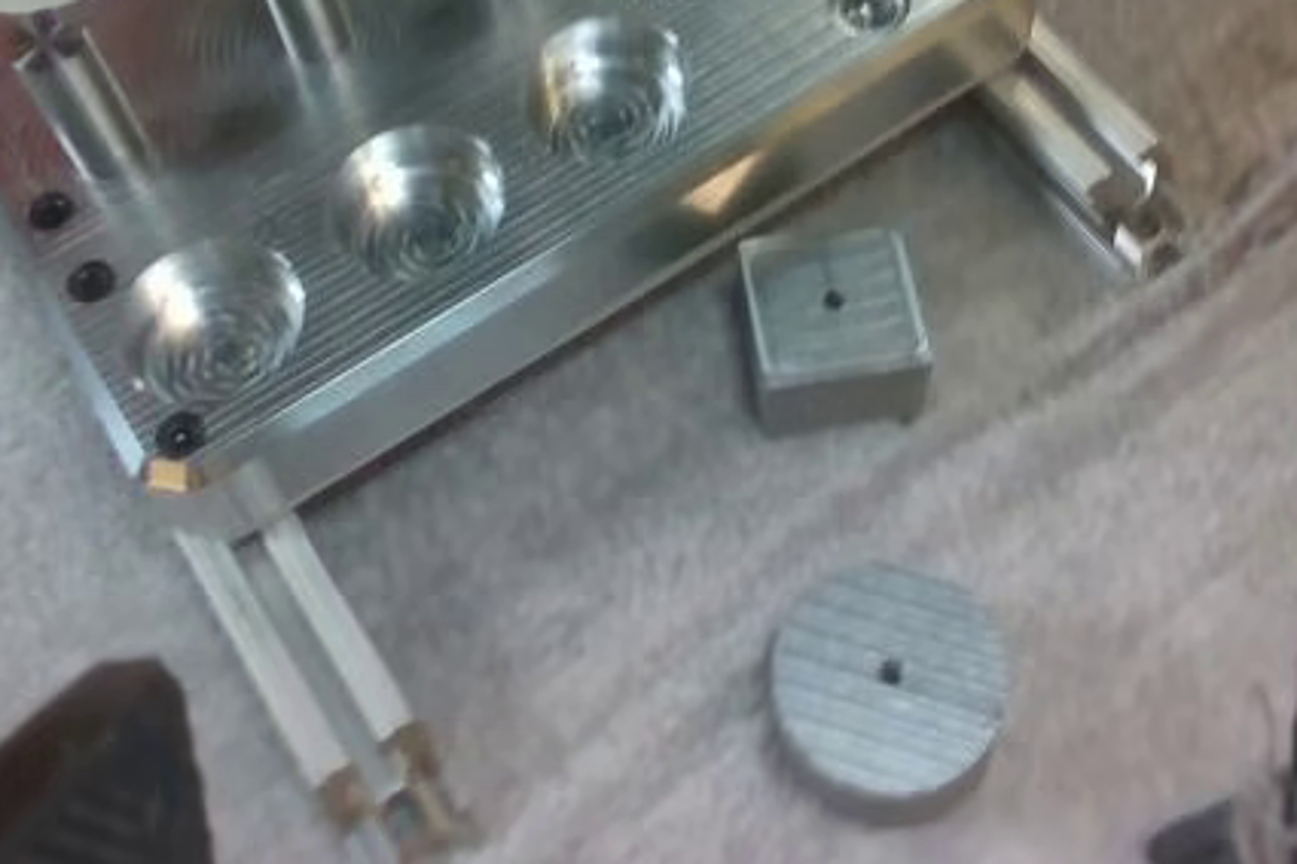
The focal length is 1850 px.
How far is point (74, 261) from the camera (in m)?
0.417
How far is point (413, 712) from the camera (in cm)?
41.5
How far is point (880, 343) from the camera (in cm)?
42.7
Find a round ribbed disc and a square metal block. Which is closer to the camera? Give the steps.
Round ribbed disc: at (892, 673), depth: about 38.9 cm
Square metal block: at (837, 331), depth: about 42.9 cm
Depths: 38.9 < 42.9
Answer: round ribbed disc
